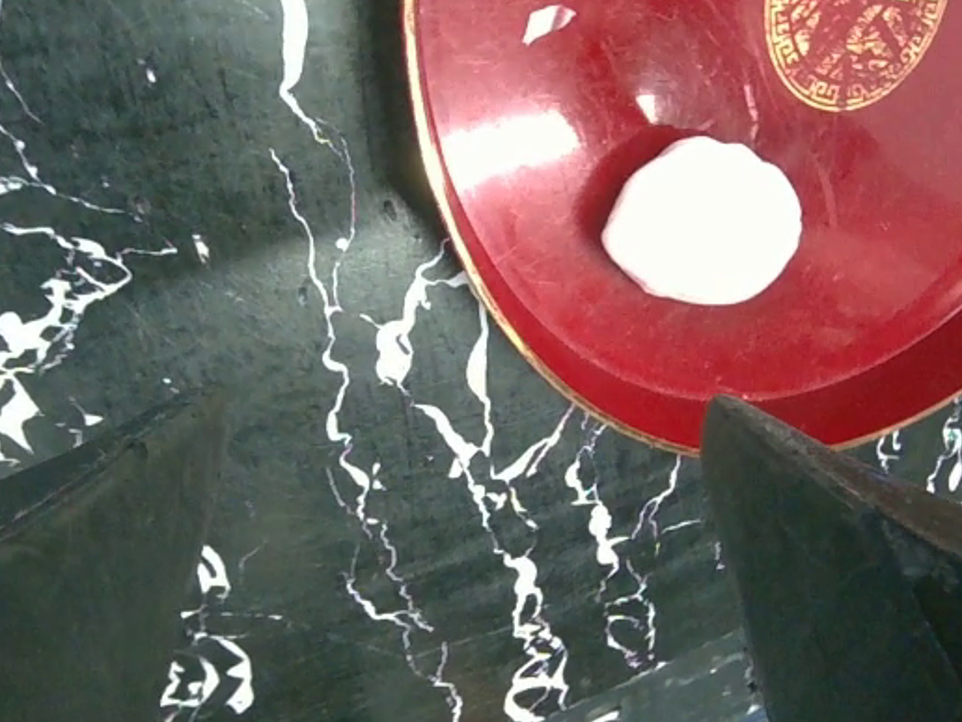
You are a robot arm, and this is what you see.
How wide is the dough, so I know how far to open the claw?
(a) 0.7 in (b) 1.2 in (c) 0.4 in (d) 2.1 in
d
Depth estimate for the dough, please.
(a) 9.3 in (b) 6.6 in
a
